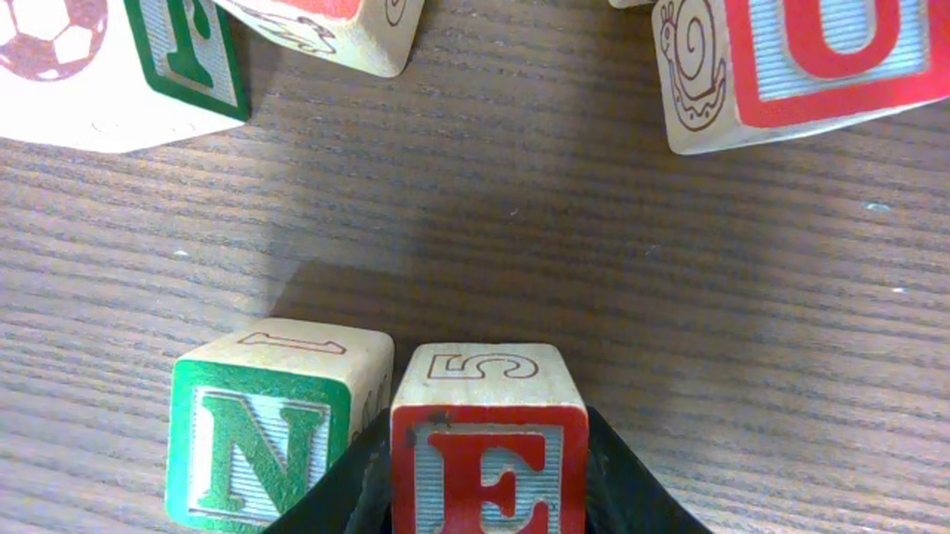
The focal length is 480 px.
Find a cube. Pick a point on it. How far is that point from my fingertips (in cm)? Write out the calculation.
Where the fingertips would meet: pixel (474, 438), depth: about 9.5 cm
Cube: pixel (282, 387), depth: about 7.9 cm
Ahead = object depth - fingertip depth = 7.9 - 9.5 = -1.6 cm
Right of the fingertips: about -3.1 cm
Down from the fingertips: about -1.4 cm
Straight-line distance = sqrt(ahead^2 + right^2 + down^2) = sqrt((-1.6)^2 + (-3.1)^2 + (-1.4)^2) = 3.8 cm
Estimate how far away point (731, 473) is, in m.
0.103
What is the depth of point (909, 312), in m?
0.097
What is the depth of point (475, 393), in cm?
7.7
